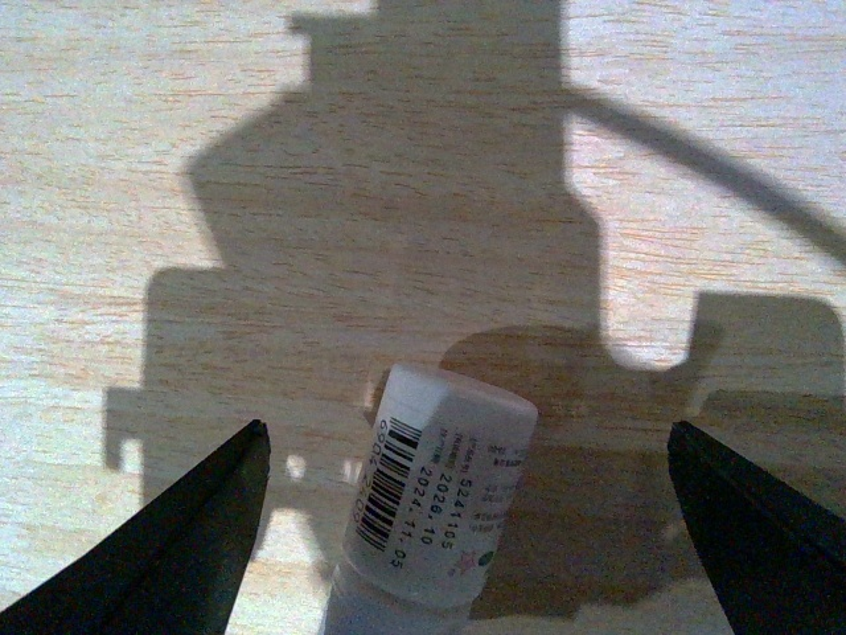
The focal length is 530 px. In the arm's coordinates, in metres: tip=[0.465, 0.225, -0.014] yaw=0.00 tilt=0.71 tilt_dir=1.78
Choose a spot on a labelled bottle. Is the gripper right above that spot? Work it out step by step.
Labelled bottle: at (435, 490)
Going straight down, the gripper lands at: (464, 441)
Error right in the picture: about -0.004 m
Error up in the picture: about -0.008 m
Picture right, in the arm's axes = (cos(yaw), sin(yaw)) = (cos(0.00), sin(0.00)) = (1.000, 0.000)
Picture up, in the arm's axes = (-sin(yaw), cos(yaw)) = (0.000, 1.000)
Move = error right * picture right + error up * picture up = -0.004 * (1.000, 0.000) + (-0.008) * (0.000, 1.000) = (-0.004, -0.008) m
Target = tip + move = (0.465, 0.225) + (-0.004, -0.008) = (0.461, 0.217) m
Distance to move = sqrt((-0.004)^2 + (-0.008)^2) = 0.009 m
Lined up (within 0.02 m)? 0.009 < 0.02, so yes
